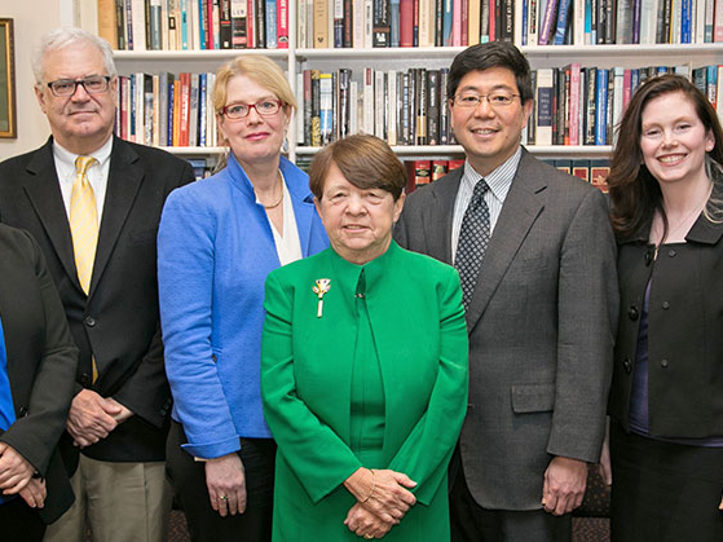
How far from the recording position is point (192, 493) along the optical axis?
5.82 ft

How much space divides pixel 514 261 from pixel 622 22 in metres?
1.98

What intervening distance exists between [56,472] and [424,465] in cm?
83

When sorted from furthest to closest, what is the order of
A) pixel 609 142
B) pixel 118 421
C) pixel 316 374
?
pixel 609 142 > pixel 118 421 > pixel 316 374

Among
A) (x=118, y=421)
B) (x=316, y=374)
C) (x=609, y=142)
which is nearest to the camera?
(x=316, y=374)

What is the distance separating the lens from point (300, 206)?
1.87m

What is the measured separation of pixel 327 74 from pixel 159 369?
1847mm

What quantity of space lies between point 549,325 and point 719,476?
0.52 metres

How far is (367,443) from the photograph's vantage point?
1592mm

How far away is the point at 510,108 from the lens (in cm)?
183

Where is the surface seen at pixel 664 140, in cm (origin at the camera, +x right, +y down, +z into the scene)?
(71, -31, 186)

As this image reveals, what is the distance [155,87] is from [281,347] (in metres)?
2.13

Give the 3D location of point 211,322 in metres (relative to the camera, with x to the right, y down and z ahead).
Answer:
(-0.35, 0.12, 1.75)

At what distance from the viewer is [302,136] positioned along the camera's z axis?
11.0ft

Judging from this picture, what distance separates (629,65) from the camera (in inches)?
138

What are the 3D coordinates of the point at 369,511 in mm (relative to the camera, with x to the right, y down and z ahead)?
(15, 491, 1568)

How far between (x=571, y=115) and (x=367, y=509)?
7.53 ft

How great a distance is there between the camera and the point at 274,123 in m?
1.79

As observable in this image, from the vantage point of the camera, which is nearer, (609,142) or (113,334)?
(113,334)

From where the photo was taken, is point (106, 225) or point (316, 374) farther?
point (106, 225)

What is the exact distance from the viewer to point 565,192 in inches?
71.2

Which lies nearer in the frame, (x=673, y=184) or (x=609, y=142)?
(x=673, y=184)

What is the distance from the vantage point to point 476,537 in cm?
191
